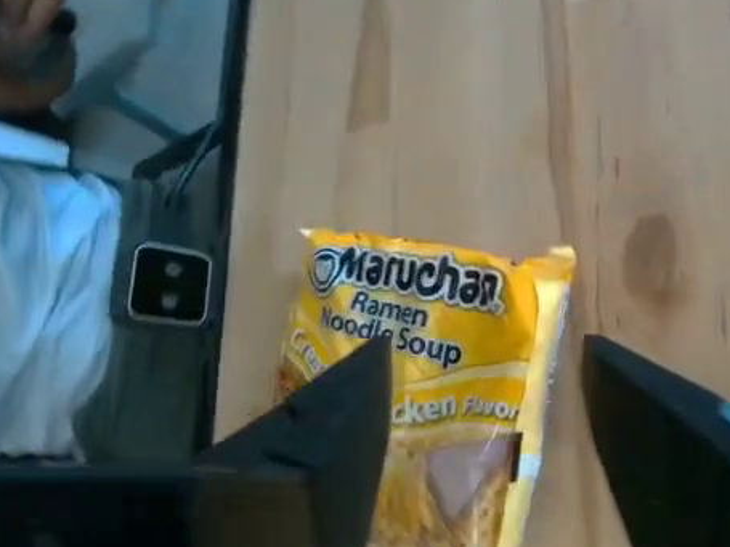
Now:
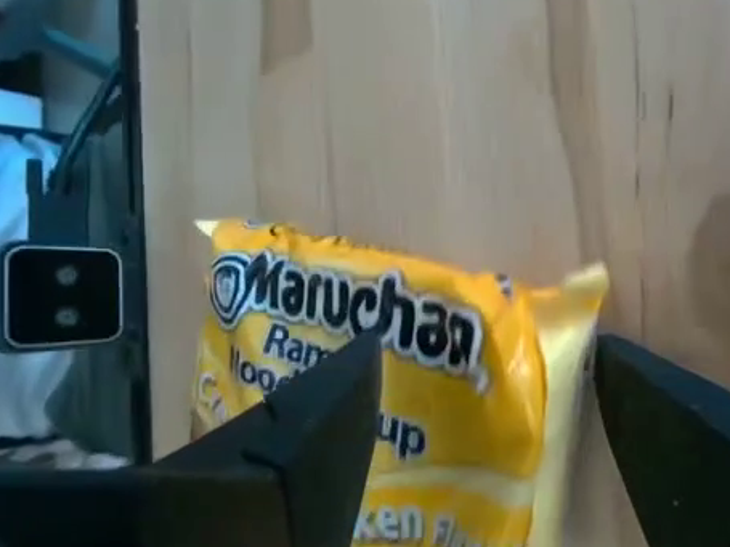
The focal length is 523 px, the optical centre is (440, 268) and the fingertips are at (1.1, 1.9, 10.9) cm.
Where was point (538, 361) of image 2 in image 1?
[534, 299]
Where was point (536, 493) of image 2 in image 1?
[529, 373]
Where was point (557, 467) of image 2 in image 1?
[542, 364]
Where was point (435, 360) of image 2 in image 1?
[471, 304]
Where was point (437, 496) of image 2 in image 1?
[466, 385]
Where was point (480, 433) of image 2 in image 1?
[498, 342]
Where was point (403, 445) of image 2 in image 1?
[446, 359]
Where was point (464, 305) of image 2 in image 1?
[492, 268]
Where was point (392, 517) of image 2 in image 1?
[435, 406]
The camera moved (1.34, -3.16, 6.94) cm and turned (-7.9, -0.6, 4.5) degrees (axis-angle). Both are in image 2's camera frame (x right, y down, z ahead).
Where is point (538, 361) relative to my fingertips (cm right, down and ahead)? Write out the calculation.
Same point in image 1: (534, 299)
Lens distortion: small
Corrected for the turn = (534, 299) rotated by (7.9, 0.6, -4.5) degrees = (539, 219)
Shift in y = 219 − 361 = -142 px
Pixels from centre = 219 − 268 = -49 px
Depth = (focal length × move down − pixels from centre × move ahead) ÷ shift = (523 × (-3.16) − (-49) × 6.94) ÷ (-142) = (-1652.68 − (-340.06)) ÷ (-142) = -1312.62 ÷ (-142) = 9.2 cm
Right of the camera = (x − centre x) × depth ÷ focal length = (538 − 440) × 9.2 ÷ 523 = 1.7 cm
Down from the camera = (y − centre y) × depth ÷ focal length = (361 − 268) × 9.2 ÷ 523 = 1.6 cm
Offset = (right, down, depth) − fingertips = (1.7, 1.6, 9.2) − (1.1, 1.9, 10.9) = (0.6, -0.3, -1.7) cm
If I closed now, would that point be between the fingertips? yes
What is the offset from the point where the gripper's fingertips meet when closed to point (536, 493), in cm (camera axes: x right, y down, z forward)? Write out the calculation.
Same point in image 1: (529, 373)
Lens distortion: small
Corrected for the turn = (529, 373) rotated by (7.9, 0.6, -4.5) degrees = (538, 292)
Shift in y = 292 − 493 = -201 px
Pixels from centre = 292 − 268 = 24 px
Depth = (focal length × move down − pixels from centre × move ahead) ÷ shift = (523 × (-3.16) − 24 × 6.94) ÷ (-201) = (-1652.68 − 166.56) ÷ (-201) = -1819.24 ÷ (-201) = 9.1 cm
Right of the camera = (x − centre x) × depth ÷ focal length = (536 − 440) × 9.1 ÷ 523 = 1.7 cm
Down from the camera = (y − centre y) × depth ÷ focal length = (493 − 268) × 9.1 ÷ 523 = 3.9 cm
Offset = (right, down, depth) − fingertips = (1.7, 3.9, 9.1) − (1.1, 1.9, 10.9) = (0.6, 2.0, -1.8) cm
If I closed now, would that point be between the fingertips? maybe
